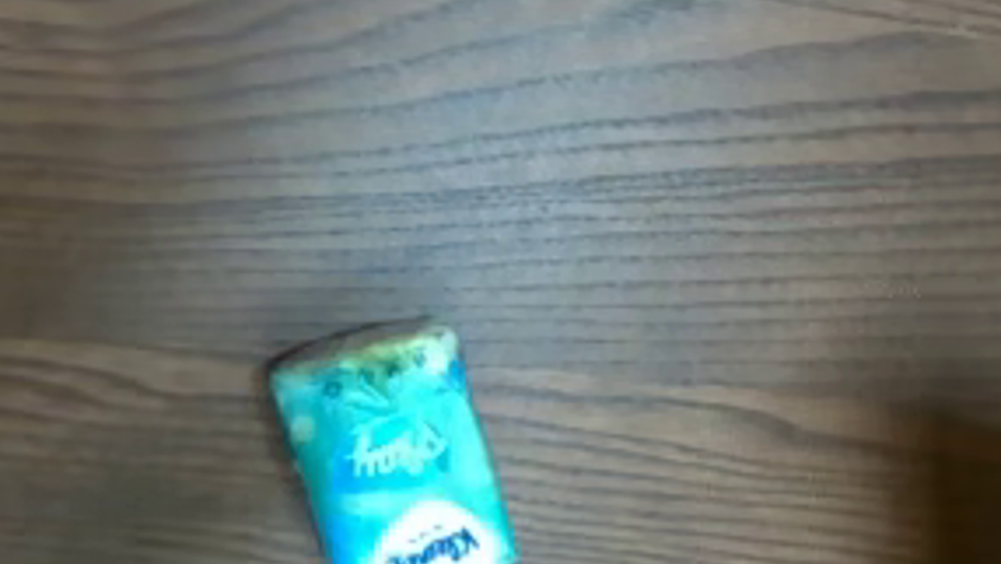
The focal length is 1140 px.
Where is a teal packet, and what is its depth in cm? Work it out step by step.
Location: (376, 404)
Opposite edges: (307, 490), (480, 435)
Apparent size = √((480 − 307)² + (490 − 435)²) = 182 px
Physical size ≈ 5.0 cm
Distance from the camera = focal length × physical size ÷ apparent size = 1140 × 5.0 ÷ 182 = 31.3 cm
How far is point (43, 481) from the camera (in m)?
0.326
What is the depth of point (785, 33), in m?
0.351
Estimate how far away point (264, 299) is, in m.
0.331
